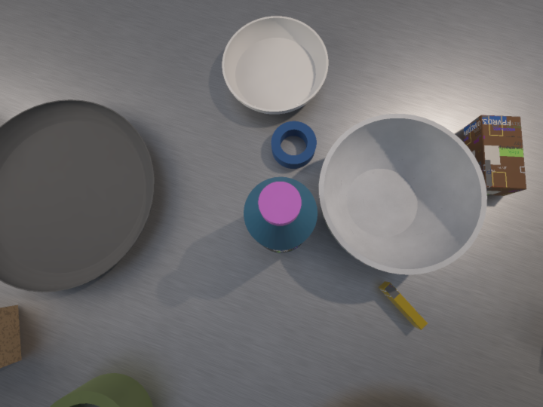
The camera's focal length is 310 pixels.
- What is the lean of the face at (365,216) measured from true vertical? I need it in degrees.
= 90
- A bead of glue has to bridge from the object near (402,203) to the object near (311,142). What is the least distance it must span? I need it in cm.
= 3.1
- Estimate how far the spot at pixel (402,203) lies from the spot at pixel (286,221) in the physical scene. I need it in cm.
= 19.8
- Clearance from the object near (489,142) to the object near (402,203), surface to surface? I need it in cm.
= 2.9
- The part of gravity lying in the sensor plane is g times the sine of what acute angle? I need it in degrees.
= 11
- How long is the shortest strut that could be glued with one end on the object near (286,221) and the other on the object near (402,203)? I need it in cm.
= 0.9
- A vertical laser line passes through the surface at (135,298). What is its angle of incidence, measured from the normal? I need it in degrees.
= 0
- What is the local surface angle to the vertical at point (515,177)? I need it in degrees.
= 90
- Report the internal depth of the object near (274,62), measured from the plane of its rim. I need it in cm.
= 2.2
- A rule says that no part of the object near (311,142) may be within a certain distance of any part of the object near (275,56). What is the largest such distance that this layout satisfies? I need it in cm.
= 1.1
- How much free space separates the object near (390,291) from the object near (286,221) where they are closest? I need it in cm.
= 9.7
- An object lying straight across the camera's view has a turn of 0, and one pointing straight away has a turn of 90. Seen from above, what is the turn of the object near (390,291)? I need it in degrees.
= 49
